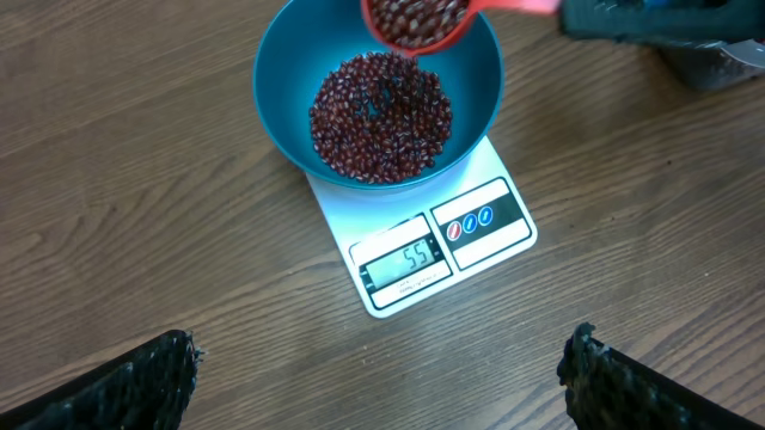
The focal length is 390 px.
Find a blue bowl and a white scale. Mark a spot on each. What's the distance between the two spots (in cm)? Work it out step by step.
Blue bowl: at (317, 35), depth ≈ 30.5 cm
White scale: at (426, 233), depth ≈ 31.5 cm
Gap in the image plane ≈ 17.9 cm
Depth gap = 31.5 − 30.5 = 1.0 cm
Distance = √(gap in the image plane² + depth gap²) = √(17.9² + 1.0²) = 17.9 cm
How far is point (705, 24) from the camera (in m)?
0.167
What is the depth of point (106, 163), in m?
0.361
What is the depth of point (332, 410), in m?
0.303
